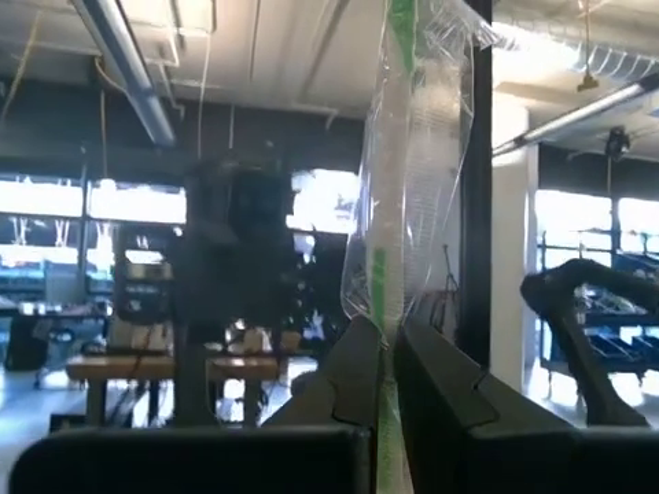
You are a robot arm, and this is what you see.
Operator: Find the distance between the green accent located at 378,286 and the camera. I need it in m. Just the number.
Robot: 0.099
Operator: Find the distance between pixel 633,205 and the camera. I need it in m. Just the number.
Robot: 4.731
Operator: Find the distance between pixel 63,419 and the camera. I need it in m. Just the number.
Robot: 2.138
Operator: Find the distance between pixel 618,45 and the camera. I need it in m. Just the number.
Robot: 2.977
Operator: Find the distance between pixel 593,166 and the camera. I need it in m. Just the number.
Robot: 4.789
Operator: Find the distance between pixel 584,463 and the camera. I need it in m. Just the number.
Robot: 0.034
